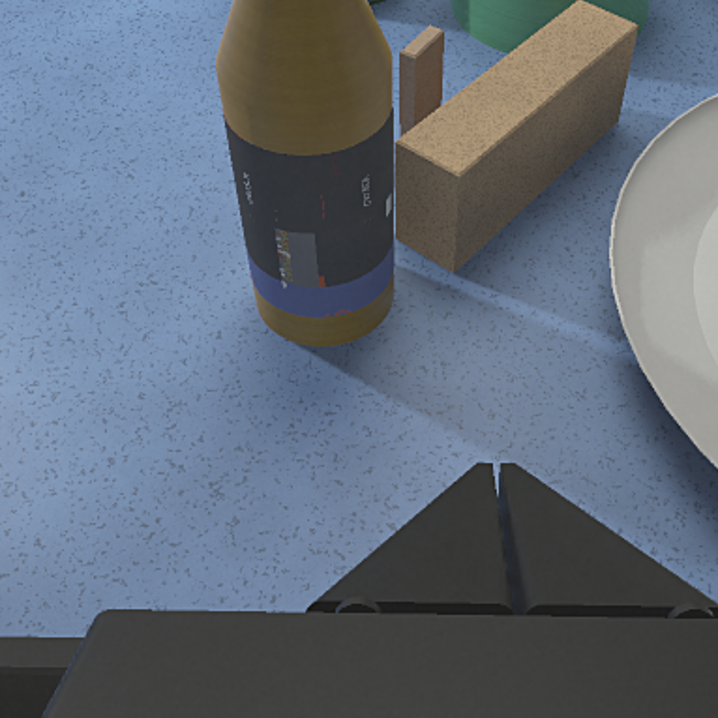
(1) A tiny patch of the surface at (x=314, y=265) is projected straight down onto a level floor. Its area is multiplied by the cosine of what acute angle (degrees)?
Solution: 90
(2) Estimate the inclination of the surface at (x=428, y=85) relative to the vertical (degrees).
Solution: 0
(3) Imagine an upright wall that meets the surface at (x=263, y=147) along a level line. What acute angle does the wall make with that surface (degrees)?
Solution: 1
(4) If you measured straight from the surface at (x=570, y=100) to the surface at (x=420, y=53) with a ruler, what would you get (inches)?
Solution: 2.2
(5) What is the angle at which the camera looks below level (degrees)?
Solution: 52
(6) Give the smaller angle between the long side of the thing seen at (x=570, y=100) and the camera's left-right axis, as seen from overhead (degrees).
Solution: 49
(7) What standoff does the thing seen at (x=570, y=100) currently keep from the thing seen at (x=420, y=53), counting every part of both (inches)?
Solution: 0.7
